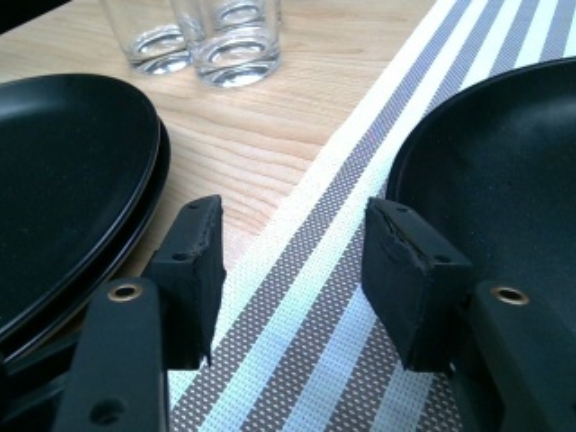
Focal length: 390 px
**Question:** Is it the spot at [193, 137] or the striped placemat @ [305, 315] that's closer to the camera? Use a full sentence.
**Answer:** In this photo, of the spot at [193, 137] and the striped placemat @ [305, 315], the one closer to the camera is the striped placemat @ [305, 315].

**Question:** depth from camera for the spot at [195, 276]
Use a full sentence.
**Answer:** The camera sees the spot at [195, 276] at a depth of 7.4 cm.

**Question:** Verify: the spot at [564, 202] has smaller depth from the camera than the spot at [112, 110].
**Answer:** yes

**Question:** Roughly how far is the striped placemat @ [305, 315] from the spot at [51, 389] in the actual scene? Use a full sentence.
**Answer:** The estimated distance from the spot at [51, 389] to the striped placemat @ [305, 315] is 9.6 cm.

